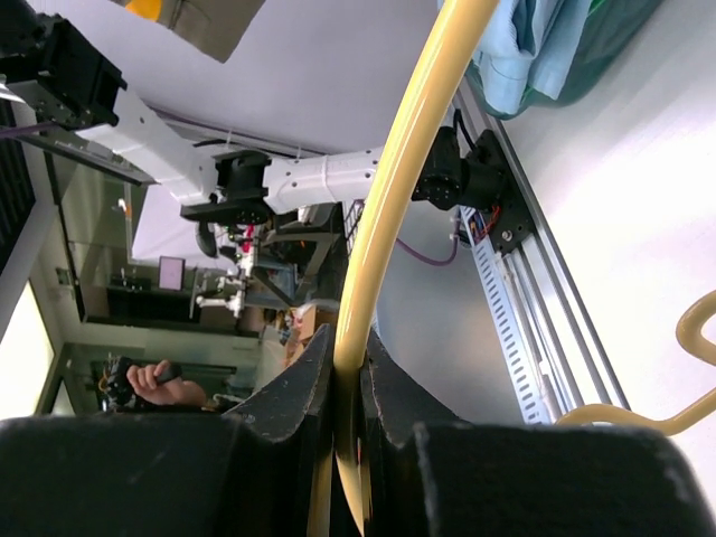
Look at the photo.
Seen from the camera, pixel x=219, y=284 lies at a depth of 10.9 ft.
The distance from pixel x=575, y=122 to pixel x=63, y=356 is 16.8 ft.
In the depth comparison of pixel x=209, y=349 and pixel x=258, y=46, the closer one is pixel x=258, y=46.
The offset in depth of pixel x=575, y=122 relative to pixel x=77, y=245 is -11.9 ft.
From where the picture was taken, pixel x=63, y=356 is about 14.3 ft away.
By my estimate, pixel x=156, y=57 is 2.4 ft from the camera.
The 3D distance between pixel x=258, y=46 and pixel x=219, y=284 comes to 9.1 ft.
